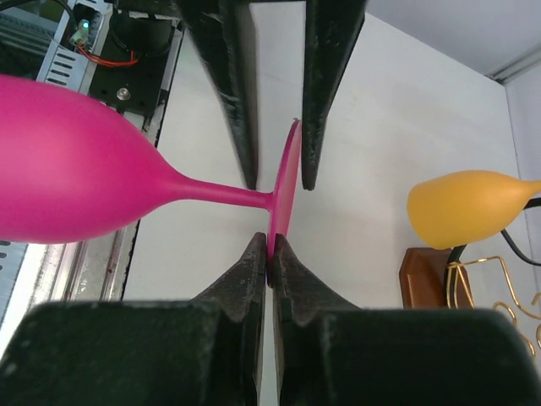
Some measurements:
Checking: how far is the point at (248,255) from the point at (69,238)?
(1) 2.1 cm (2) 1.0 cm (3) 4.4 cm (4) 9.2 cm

(4) 9.2 cm

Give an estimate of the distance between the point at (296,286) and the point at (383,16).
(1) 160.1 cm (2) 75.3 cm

(2) 75.3 cm

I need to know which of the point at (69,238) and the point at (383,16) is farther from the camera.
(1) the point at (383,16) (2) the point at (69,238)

(1) the point at (383,16)

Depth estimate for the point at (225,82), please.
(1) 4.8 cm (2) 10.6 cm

(2) 10.6 cm

